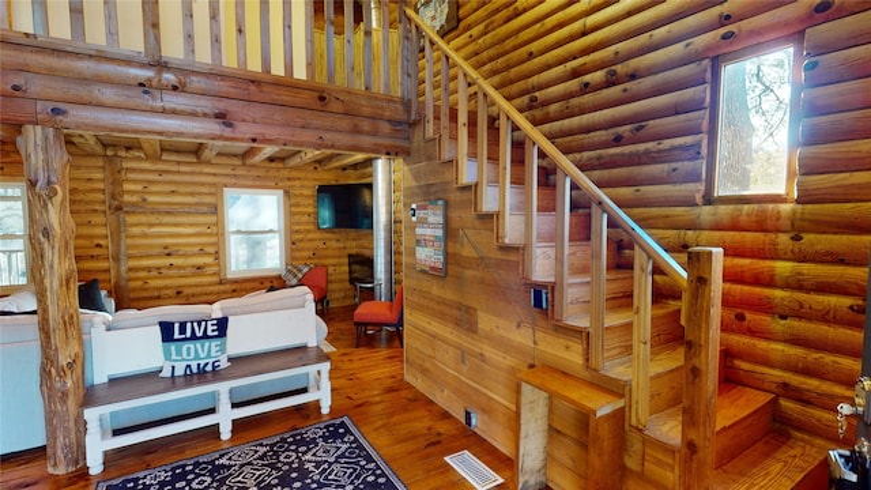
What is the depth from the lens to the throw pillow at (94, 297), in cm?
416.8
